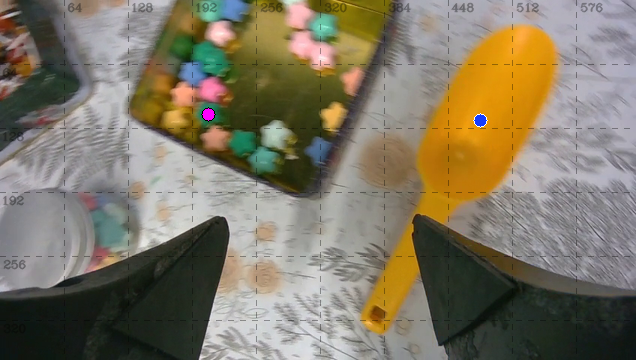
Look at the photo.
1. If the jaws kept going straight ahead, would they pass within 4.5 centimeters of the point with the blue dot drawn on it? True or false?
False
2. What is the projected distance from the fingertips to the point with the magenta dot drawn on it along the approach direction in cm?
14.9 centimeters along the approach axis.
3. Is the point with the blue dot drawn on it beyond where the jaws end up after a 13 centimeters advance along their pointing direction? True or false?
False
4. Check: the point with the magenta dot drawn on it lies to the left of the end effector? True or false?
True
